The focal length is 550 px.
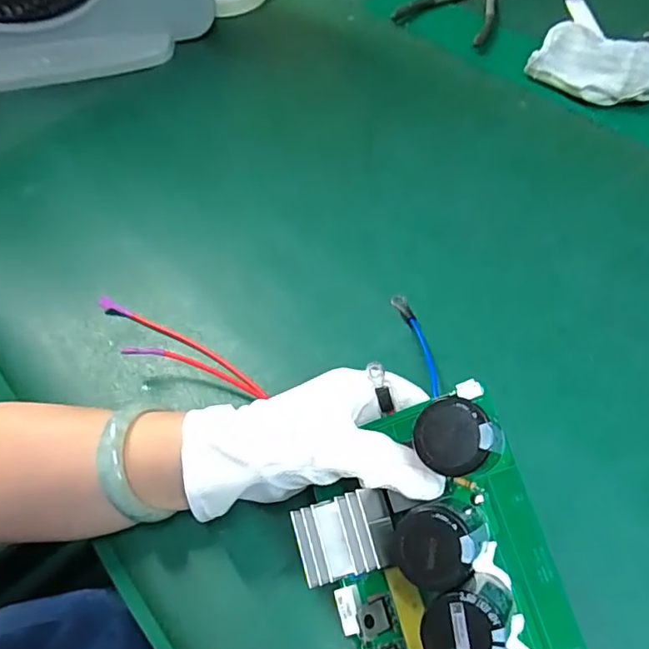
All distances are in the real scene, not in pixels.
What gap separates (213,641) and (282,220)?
1.102 ft

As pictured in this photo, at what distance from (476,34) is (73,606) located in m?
0.638

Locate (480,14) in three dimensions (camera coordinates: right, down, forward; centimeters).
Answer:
(16.9, -32.9, 60.7)

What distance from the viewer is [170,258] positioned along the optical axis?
1.669 ft

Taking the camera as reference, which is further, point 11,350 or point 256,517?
point 11,350

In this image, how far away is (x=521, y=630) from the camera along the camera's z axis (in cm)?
24.0

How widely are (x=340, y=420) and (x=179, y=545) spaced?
0.135 metres

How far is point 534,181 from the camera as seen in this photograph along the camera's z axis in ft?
1.531

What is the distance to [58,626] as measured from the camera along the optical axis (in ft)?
1.314

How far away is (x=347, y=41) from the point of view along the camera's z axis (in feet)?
2.022

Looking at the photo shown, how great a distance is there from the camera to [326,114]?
551 millimetres

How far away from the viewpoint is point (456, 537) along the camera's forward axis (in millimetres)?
216

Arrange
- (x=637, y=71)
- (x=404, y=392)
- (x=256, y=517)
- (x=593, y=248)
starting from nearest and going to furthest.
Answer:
(x=404, y=392) < (x=256, y=517) < (x=593, y=248) < (x=637, y=71)

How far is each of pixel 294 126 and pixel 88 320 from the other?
0.268 metres

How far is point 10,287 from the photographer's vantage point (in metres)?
0.487

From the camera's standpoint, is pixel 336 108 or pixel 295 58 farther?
pixel 295 58

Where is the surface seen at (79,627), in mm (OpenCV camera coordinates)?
(-175, 219, 391)

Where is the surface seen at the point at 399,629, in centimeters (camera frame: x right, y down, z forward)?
(3.8, 15.5, 26.3)

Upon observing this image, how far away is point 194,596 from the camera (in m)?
0.308

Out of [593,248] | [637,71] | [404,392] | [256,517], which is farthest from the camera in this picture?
[637,71]

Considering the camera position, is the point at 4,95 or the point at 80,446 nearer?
the point at 80,446

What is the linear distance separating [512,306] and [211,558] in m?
0.272

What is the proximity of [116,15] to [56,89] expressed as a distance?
100mm
